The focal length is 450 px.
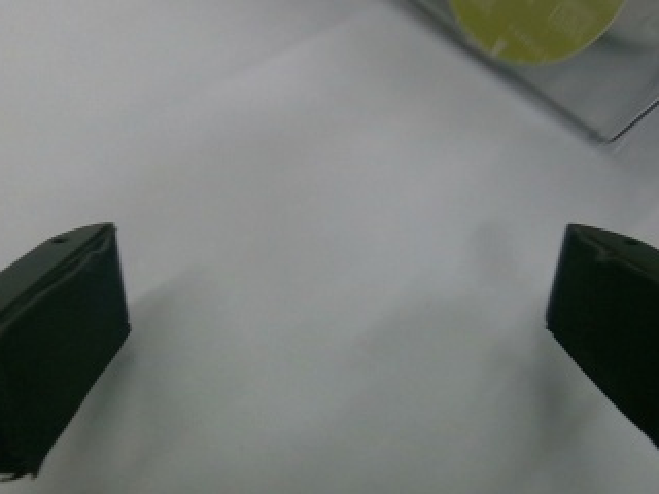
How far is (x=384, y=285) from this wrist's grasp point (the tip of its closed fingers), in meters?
0.012

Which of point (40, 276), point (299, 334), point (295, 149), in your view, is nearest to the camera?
point (40, 276)

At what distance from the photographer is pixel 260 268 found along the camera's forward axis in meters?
0.113

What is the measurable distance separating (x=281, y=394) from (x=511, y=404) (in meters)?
0.053

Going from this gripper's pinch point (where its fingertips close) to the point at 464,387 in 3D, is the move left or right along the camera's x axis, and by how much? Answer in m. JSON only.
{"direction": "right", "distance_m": 0.026}

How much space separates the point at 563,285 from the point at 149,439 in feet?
0.296

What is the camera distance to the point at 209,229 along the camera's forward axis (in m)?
0.116

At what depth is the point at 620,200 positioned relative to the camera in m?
0.132

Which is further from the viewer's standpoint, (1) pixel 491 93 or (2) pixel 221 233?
(1) pixel 491 93

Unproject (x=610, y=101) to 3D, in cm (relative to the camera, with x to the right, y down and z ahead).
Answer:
(9.1, -4.7, 14.9)

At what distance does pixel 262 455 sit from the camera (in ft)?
0.310

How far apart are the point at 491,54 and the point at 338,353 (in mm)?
106

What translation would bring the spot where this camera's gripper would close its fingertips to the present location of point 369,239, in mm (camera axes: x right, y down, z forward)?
(6, -4, 7)

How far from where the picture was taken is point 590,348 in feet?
0.269

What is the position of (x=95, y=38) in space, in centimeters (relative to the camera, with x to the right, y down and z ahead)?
(-7.7, -6.9, 14.3)

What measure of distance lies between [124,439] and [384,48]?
13.8 cm

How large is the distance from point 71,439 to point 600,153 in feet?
0.528

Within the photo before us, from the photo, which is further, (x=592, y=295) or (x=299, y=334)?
(x=299, y=334)

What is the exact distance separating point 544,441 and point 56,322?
0.332 feet

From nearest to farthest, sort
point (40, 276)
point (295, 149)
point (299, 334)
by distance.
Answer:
point (40, 276)
point (299, 334)
point (295, 149)

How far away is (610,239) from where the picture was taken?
81mm

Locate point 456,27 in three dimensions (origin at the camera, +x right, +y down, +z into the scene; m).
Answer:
(0.044, -0.077, 0.157)

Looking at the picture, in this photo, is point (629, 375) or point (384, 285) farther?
point (384, 285)

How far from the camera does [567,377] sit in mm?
108

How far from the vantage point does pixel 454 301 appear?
0.114m

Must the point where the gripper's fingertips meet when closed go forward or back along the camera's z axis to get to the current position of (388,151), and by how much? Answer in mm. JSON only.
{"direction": "forward", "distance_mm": 21}

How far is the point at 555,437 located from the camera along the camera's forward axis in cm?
10.2
